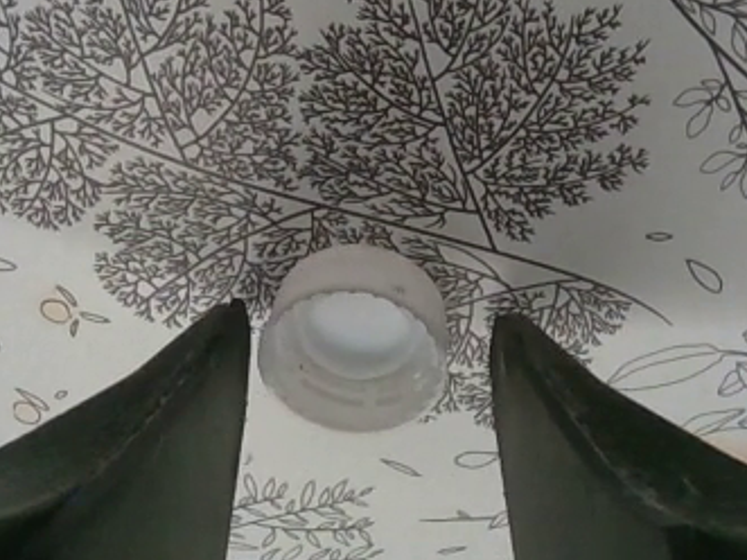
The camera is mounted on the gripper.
- gripper opening for the white bottle cap seen at column 357, row 339: 3.1 cm
- camera-to-white bottle cap seen at column 357, row 339 distance: 14.5 cm
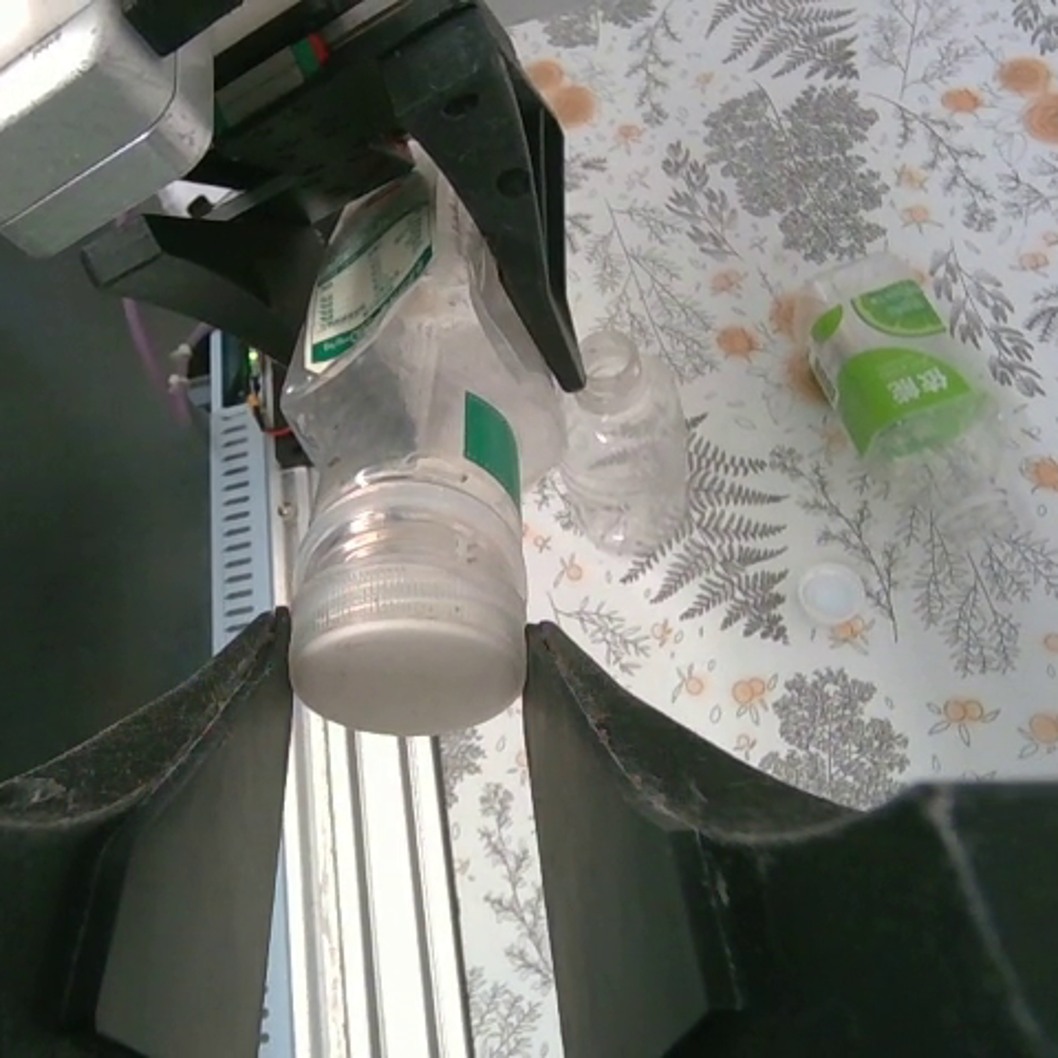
- gripper opening for the white cap seen at column 829, row 589: 3.2 cm
- camera-to-bottle seen at column 419, row 406 distance: 17.0 cm
